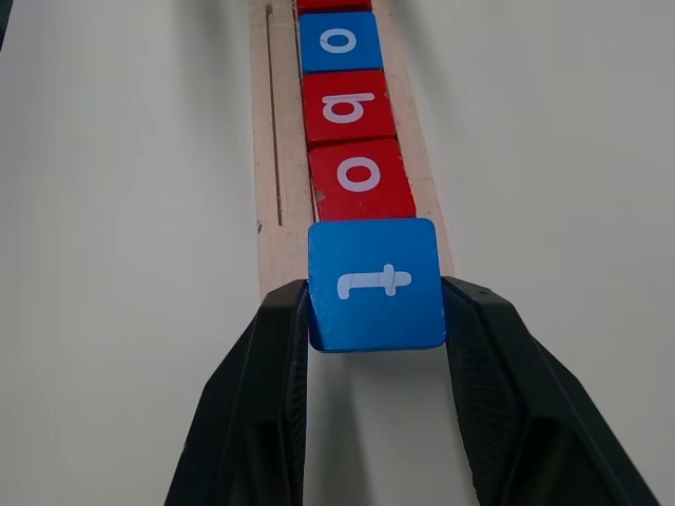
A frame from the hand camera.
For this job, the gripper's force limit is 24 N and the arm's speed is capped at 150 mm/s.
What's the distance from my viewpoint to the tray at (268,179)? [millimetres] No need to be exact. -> 135
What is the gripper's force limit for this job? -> 24 N
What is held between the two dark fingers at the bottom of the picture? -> A blue block with a white letter
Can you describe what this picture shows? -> A dark two-fingered gripper holds a blue block with a white letter on it, in front of a wooden holder containing a row of red and blue lettered blocks on a pale surface.
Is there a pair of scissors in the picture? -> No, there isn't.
